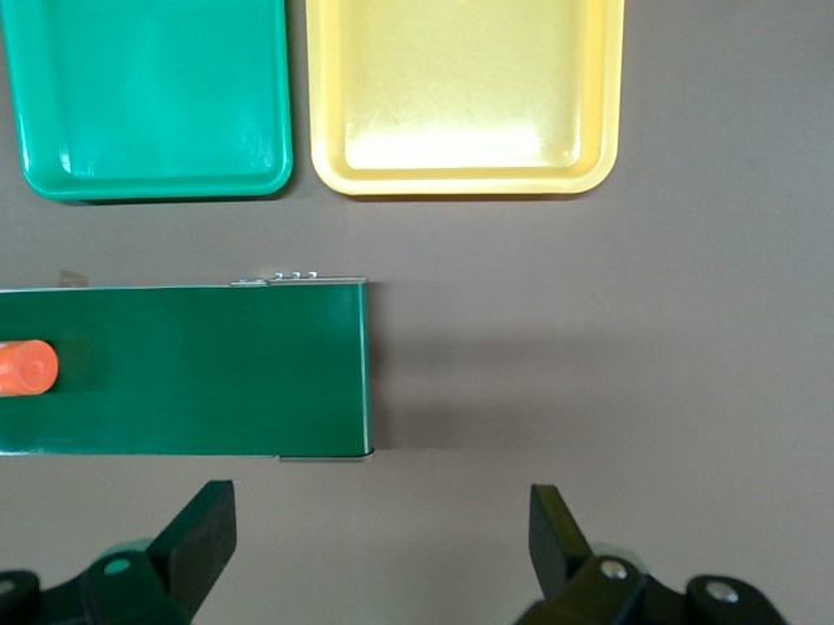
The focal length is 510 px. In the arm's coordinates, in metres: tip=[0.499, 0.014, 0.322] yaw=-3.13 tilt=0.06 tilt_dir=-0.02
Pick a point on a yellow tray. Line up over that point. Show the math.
Yellow tray: pixel (441, 97)
Where the gripper would land: (425, 337)
Offset right in the picture ≈ 0.018 m
Offset up in the picture ≈ 0.222 m
Picture right, in the arm's axes = (cos(yaw), sin(yaw)) = (cos(-3.13), sin(-3.13)) = (-1.000, -0.012)
Picture up, in the arm's axes = (-sin(yaw), cos(yaw)) = (0.012, -1.000)
Move = offset right × picture right + offset up × picture up = 0.018 × (-1.000, -0.012) + 0.222 × (0.012, -1.000) = (-0.015, -0.222) m
New position = tip + move = (0.499, 0.014) + (-0.015, -0.222) = (0.484, -0.208) m
Length of the move = √((-0.015)² + (-0.222)²) = 0.223 m
Lined up already (within 0.02 m)? 0.223 ≥ 0.02, so no
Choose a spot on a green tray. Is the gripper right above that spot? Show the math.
Green tray: pixel (175, 370)
Where the gripper would land: (425, 337)
Offset right in the picture ≈ -0.213 m
Offset up in the picture ≈ -0.017 m
Picture right, in the arm's axes = (cos(yaw), sin(yaw)) = (cos(-3.13), sin(-3.13)) = (-1.000, -0.012)
Picture up, in the arm's axes = (-sin(yaw), cos(yaw)) = (0.012, -1.000)
Move = offset right × picture right + offset up × picture up = -0.213 × (-1.000, -0.012) + (-0.017) × (0.012, -1.000) = (0.213, 0.020) m
New position = tip + move = (0.499, 0.014) + (0.213, 0.020) = (0.712, 0.034) m
Length of the move = √(0.213² + 0.020²) = 0.214 m
Lined up (within 0.02 m)? 0.214 ≥ 0.02, so no
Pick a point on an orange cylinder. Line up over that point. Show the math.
Orange cylinder: pixel (28, 361)
Where the gripper would land: (425, 337)
Offset right in the picture ≈ -0.324 m
Offset up in the picture ≈ -0.003 m
Picture right, in the arm's axes = (cos(yaw), sin(yaw)) = (cos(-3.13), sin(-3.13)) = (-1.000, -0.012)
Picture up, in the arm's axes = (-sin(yaw), cos(yaw)) = (0.012, -1.000)
Move = offset right × picture right + offset up × picture up = -0.324 × (-1.000, -0.012) + (-0.003) × (0.012, -1.000) = (0.324, 0.007) m
New position = tip + move = (0.499, 0.014) + (0.324, 0.007) = (0.823, 0.021) m
Length of the move = √(0.324² + 0.007²) = 0.324 m
Lined up already (within 0.02 m)? 0.324 ≥ 0.02, so no
